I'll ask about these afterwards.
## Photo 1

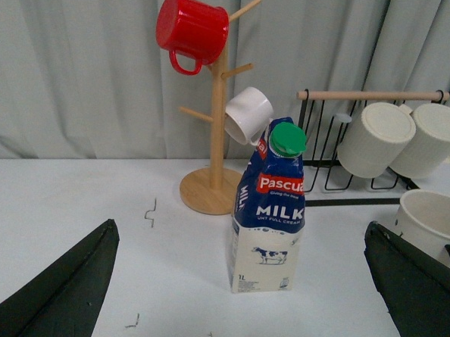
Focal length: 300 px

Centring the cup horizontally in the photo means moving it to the left.
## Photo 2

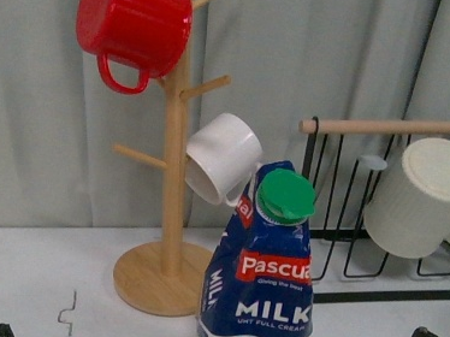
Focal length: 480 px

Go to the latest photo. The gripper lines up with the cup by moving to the left.
